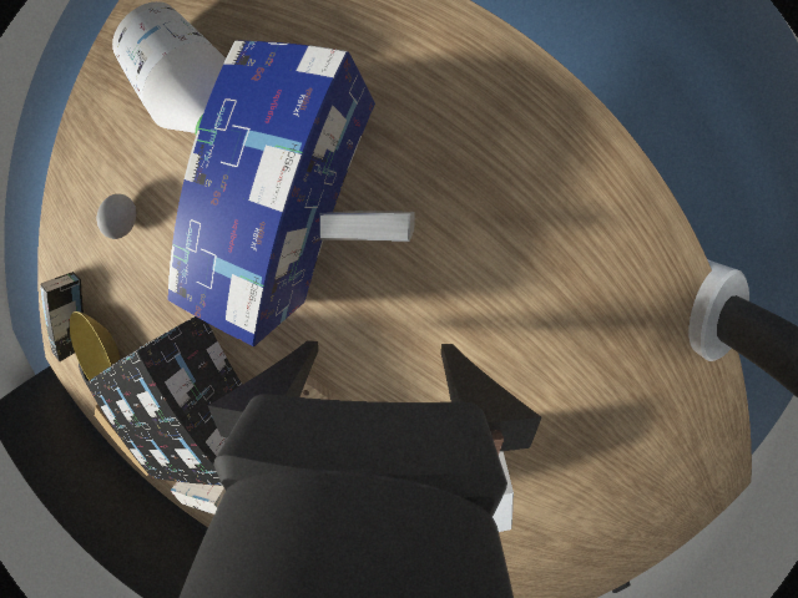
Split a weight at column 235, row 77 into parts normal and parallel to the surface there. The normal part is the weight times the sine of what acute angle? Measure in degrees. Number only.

90

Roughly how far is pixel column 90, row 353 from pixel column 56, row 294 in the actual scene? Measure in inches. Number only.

4

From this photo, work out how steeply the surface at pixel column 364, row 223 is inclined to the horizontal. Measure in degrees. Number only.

0

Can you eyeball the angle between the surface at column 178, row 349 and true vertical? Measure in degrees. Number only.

0

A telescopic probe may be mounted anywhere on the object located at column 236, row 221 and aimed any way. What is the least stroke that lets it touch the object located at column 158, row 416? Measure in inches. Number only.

2

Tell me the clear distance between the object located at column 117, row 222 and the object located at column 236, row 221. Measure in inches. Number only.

5

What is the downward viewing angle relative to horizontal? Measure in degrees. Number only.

72

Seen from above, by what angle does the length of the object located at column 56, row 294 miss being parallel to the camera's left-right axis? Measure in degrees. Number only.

67

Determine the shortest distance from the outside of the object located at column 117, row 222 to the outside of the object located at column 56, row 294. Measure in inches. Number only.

6

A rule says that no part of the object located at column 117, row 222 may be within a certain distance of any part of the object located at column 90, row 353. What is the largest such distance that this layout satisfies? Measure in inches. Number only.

4

